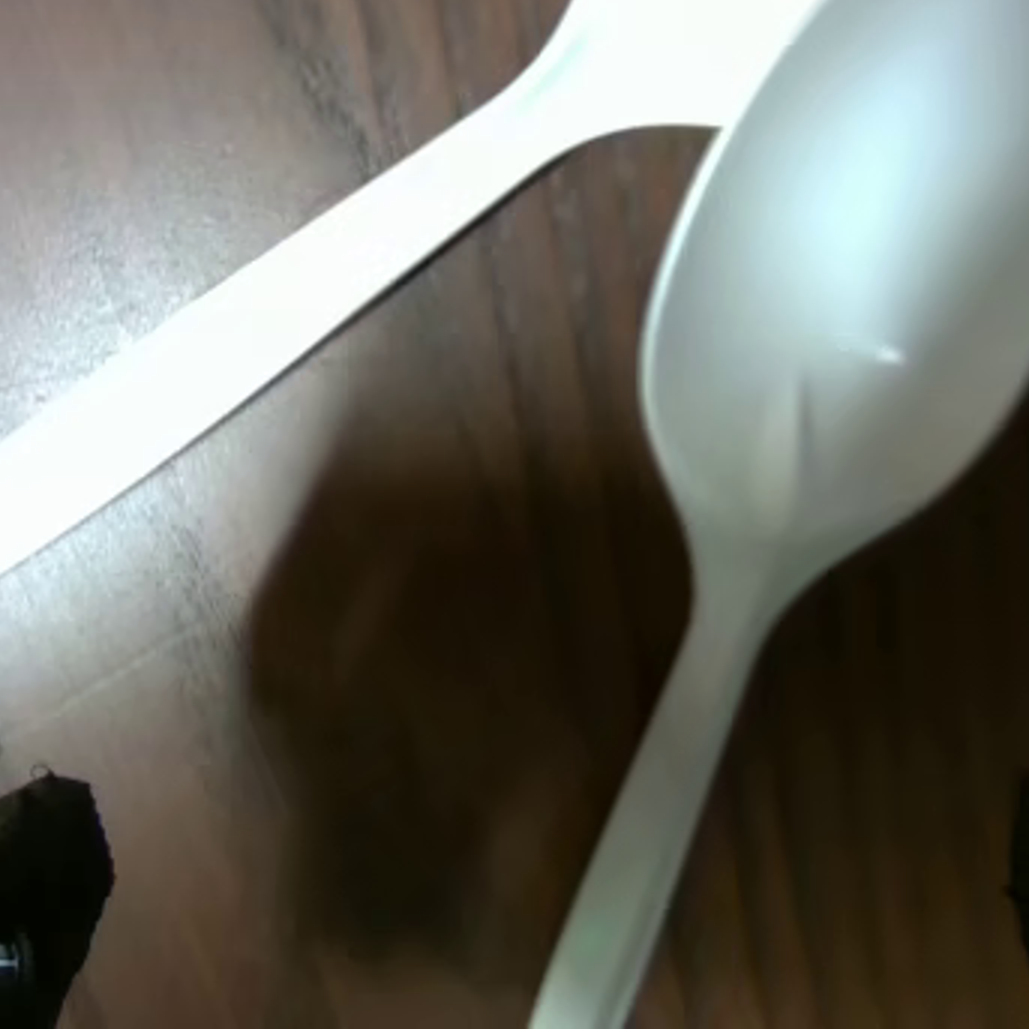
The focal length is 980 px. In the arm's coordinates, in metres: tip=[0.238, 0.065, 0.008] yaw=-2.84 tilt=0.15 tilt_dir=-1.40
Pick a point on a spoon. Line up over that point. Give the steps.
Spoon: at (889, 217)
Where the gripper would land: (535, 714)
Offset right in the image ≈ 0.034 m
Offset up in the image ≈ 0.059 m
Image right, in the arm's axes = (cos(yaw), sin(yaw)) = (cos(-2.84), sin(-2.84)) = (-0.955, -0.297)
Image up, in the arm's axes = (-sin(yaw), cos(yaw)) = (0.297, -0.955)
Move = offset right * image right + offset up * image up = 0.034 * (-0.955, -0.297) + 0.059 * (0.297, -0.955) = (-0.015, -0.066) m
New position = tip + move = (0.238, 0.065) + (-0.015, -0.066) = (0.223, -0.001) m
Length of the move = sqrt((-0.015)^2 + (-0.066)^2) = 0.068 m
Lined up to begin with (within 0.02 m)? 0.068 >= 0.02, so no
